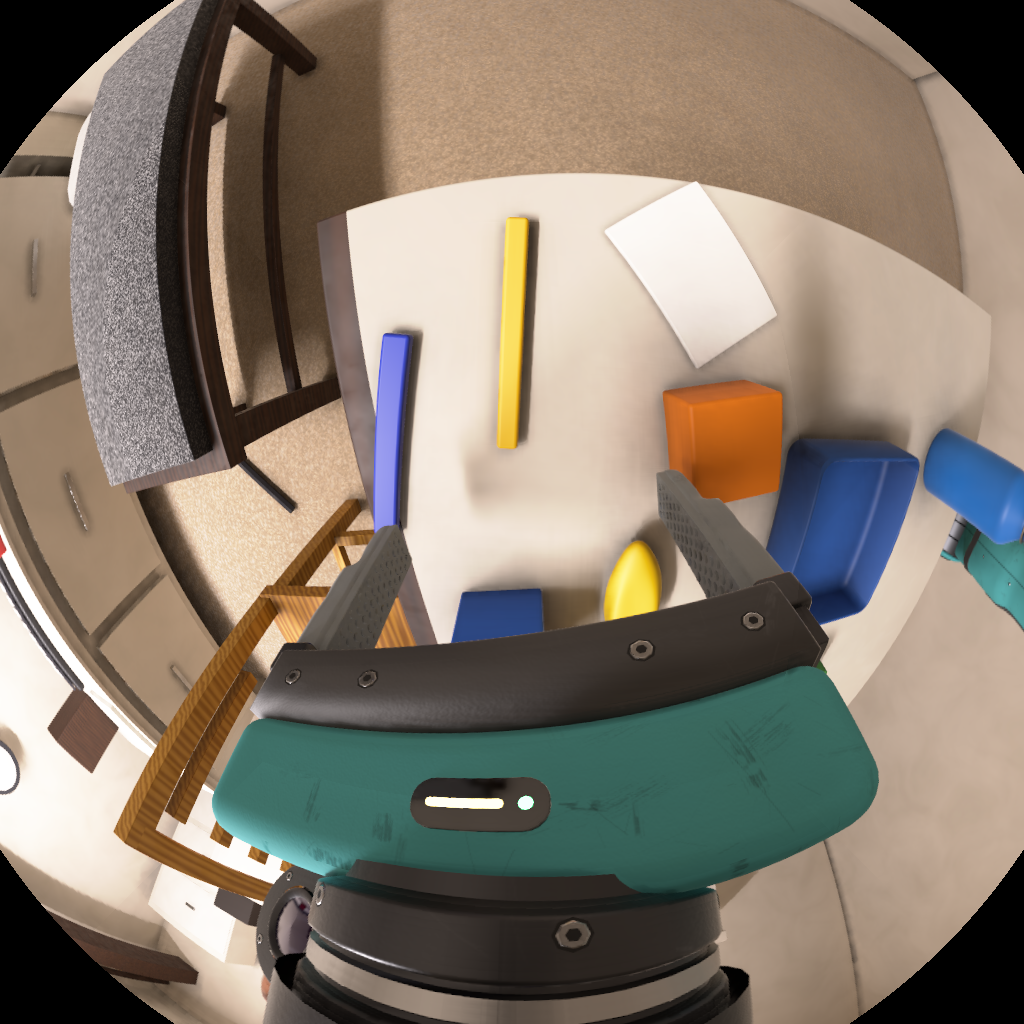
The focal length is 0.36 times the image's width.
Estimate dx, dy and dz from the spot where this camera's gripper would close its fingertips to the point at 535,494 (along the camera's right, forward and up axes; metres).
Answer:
(0.006, 0.041, 0.012)

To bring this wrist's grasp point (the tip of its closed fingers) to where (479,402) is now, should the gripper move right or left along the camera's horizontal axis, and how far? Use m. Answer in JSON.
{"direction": "left", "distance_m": 0.022}

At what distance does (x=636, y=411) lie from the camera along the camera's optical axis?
17.0 cm

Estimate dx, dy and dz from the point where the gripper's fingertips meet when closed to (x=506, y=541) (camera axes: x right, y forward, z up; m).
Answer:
(-0.009, 0.056, -0.014)

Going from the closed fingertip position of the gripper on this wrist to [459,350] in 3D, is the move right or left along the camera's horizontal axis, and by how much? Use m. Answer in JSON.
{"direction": "left", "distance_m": 0.031}

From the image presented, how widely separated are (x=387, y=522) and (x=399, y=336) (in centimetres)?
9.9

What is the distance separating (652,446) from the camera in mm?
178

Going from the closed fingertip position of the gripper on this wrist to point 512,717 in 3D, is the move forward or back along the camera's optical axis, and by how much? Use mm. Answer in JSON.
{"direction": "back", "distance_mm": 103}

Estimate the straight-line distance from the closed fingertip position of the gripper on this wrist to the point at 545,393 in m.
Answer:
0.062

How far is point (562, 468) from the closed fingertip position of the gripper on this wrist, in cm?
4.6

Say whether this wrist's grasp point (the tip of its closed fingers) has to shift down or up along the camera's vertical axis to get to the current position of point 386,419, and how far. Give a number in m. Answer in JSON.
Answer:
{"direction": "up", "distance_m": 0.048}

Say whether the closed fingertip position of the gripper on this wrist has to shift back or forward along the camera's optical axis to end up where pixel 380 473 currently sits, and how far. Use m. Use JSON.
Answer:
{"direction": "forward", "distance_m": 0.030}

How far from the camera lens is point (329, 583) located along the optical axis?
4.034 feet

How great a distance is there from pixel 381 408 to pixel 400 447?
0.022 m

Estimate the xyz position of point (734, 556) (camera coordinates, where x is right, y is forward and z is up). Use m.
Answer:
(0.058, 0.084, -0.012)

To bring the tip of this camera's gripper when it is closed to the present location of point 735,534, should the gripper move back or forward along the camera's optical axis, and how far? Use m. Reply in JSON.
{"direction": "back", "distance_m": 0.060}

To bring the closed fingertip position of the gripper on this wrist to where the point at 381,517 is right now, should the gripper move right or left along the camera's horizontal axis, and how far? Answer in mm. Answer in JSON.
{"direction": "left", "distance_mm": 78}

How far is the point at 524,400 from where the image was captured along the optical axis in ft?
0.560

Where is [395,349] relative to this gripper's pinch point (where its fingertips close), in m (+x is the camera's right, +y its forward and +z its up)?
(-0.059, 0.000, 0.078)

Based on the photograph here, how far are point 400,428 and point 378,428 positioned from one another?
1.1 centimetres
